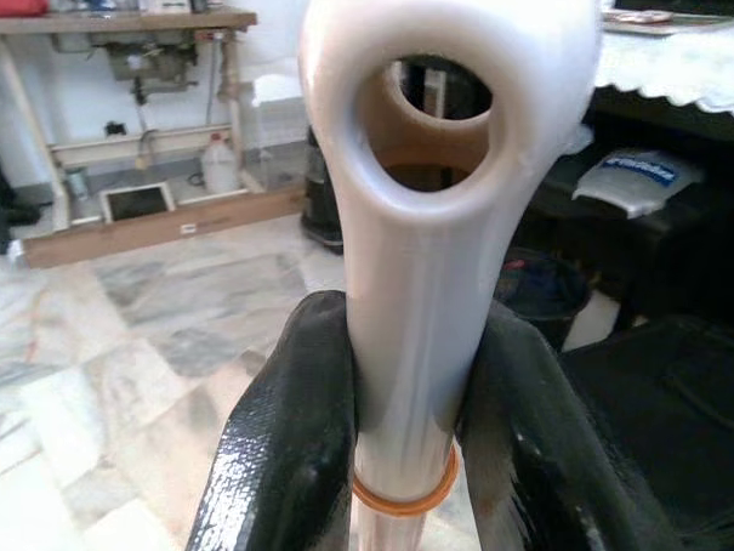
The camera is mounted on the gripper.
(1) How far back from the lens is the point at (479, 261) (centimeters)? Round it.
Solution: 6 cm
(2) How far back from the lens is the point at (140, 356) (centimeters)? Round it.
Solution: 125 cm
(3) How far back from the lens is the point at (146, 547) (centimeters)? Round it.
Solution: 85 cm
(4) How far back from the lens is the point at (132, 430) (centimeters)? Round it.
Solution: 105 cm
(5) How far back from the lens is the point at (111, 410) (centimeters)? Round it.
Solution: 109 cm
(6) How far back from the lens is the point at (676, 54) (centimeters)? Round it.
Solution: 89 cm
